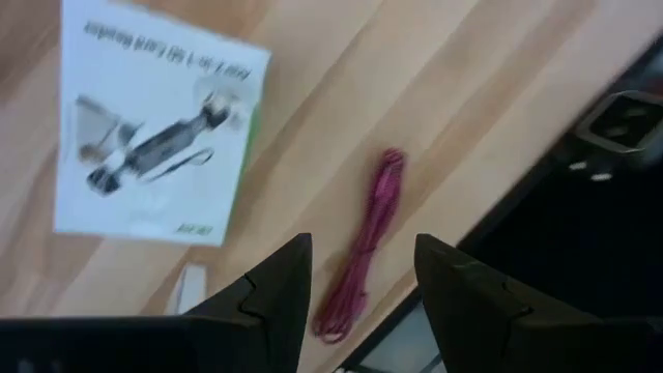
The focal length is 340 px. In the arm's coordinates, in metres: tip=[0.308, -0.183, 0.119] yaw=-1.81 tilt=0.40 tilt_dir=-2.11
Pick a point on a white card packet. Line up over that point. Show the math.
White card packet: pixel (155, 133)
Going straight down, the gripper lands at: (281, 143)
Offset right in the image ~ -0.064 m
Offset up in the image ~ 0.018 m
Image right, in the arm's axes = (cos(yaw), sin(yaw)) = (cos(-1.81), sin(-1.81)) = (-0.237, -0.972)
Image up, in the arm's axes = (-sin(yaw), cos(yaw)) = (0.972, -0.237)
Move = offset right * image right + offset up * image up = -0.064 * (-0.237, -0.972) + 0.018 * (0.972, -0.237) = (0.033, 0.058) m
Target = tip + move = (0.308, -0.183) + (0.033, 0.058) = (0.341, -0.125) m
Length of the move = sqrt(0.033**2 + 0.058**2) = 0.067 m
Lined up before moving (within 0.02 m)? 0.067 >= 0.02, so no
